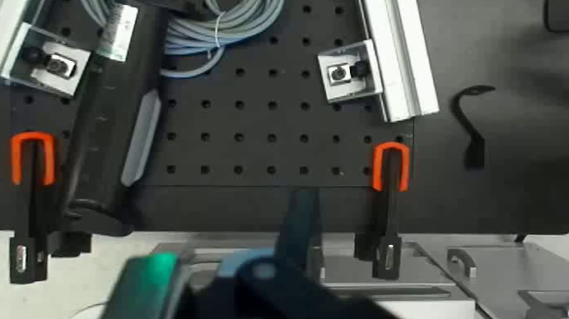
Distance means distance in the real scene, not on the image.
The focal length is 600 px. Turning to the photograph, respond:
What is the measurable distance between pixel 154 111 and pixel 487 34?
0.375m

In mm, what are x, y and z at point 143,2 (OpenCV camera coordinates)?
(-128, -146, 585)

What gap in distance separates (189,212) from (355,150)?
18.9 cm

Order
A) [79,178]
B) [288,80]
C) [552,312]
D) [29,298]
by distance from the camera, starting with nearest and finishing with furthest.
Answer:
1. [79,178]
2. [288,80]
3. [552,312]
4. [29,298]

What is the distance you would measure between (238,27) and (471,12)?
0.262 metres

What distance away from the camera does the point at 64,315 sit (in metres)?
1.296

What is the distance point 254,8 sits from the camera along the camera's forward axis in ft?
2.060

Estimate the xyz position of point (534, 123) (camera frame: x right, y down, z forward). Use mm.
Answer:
(293, -42, 674)

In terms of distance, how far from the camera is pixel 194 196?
669 mm

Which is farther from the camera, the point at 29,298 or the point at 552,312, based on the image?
the point at 29,298

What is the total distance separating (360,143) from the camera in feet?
2.177

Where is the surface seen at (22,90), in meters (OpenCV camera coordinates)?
(-0.265, -0.072, 0.671)

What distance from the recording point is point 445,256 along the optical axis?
1074 millimetres

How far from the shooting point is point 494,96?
0.672 m

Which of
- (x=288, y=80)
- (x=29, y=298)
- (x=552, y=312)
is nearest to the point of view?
(x=288, y=80)

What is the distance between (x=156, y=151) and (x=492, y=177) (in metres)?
0.376

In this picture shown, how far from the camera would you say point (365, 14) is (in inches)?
24.56

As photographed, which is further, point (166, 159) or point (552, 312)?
point (552, 312)

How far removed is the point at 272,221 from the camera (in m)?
0.672

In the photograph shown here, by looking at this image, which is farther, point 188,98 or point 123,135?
point 188,98

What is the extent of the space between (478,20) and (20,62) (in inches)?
18.83

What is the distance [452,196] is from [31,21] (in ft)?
1.550

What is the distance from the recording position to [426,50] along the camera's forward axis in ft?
2.017
